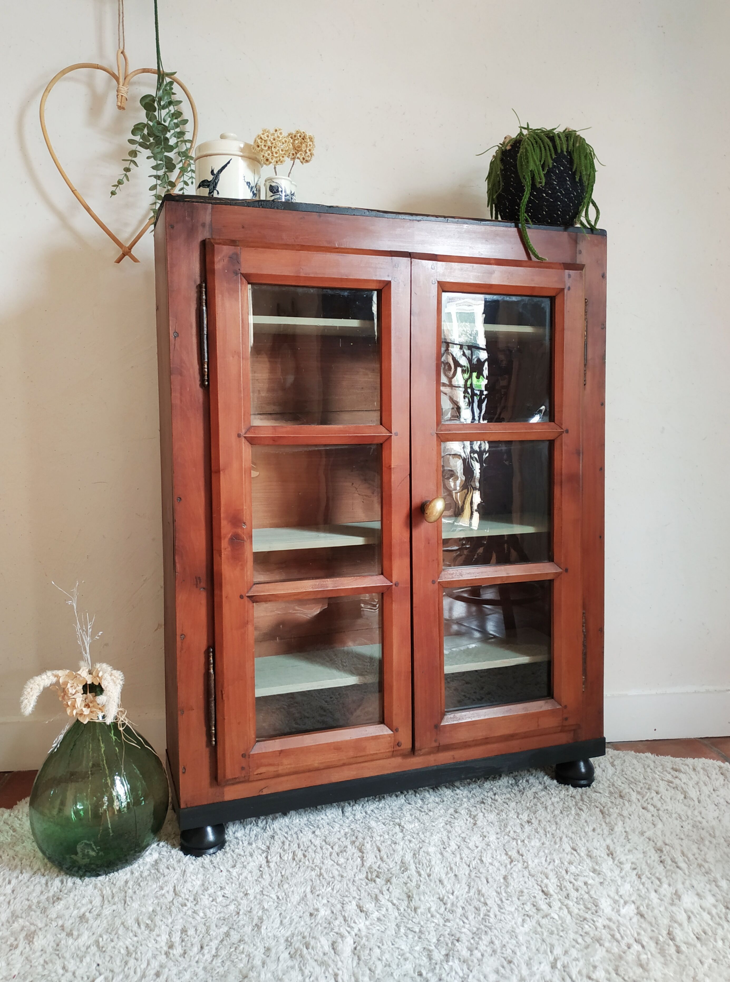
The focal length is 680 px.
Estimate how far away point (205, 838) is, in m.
1.308
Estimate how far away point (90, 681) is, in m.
1.133
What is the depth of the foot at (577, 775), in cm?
149.4
